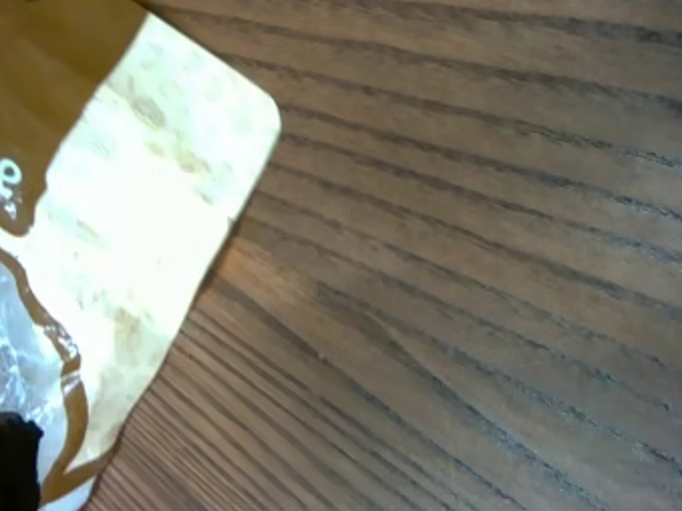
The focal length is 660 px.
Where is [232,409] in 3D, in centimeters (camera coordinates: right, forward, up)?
(-2.5, 15.9, -3.6)

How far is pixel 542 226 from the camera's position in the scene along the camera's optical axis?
10.5 centimetres

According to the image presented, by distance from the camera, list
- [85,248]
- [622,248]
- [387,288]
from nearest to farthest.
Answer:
[622,248] → [387,288] → [85,248]

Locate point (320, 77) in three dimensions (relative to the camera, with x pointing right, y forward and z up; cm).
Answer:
(-0.4, 12.7, 3.5)

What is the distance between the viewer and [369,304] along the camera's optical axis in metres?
0.129

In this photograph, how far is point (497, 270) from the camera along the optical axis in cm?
11.1

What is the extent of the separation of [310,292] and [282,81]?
4.4cm

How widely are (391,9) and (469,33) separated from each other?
1.7cm

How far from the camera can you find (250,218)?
0.145 meters

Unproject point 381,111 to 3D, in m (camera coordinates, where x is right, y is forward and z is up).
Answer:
(0.008, 0.120, 0.027)

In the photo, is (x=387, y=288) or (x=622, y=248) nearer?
(x=622, y=248)

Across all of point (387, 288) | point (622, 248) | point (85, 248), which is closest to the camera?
point (622, 248)

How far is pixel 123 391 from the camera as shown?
0.580ft

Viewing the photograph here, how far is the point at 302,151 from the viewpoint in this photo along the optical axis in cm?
13.3

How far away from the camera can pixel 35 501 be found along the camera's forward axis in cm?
10.1

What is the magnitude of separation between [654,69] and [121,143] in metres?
0.115

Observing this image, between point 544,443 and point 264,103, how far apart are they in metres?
0.085

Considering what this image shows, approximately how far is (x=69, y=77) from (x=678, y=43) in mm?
131

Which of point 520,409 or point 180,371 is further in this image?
point 180,371

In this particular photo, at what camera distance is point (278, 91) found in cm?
13.4

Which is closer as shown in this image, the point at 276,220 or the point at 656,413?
the point at 656,413

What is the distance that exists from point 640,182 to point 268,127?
0.075m

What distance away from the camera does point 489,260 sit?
0.112 metres
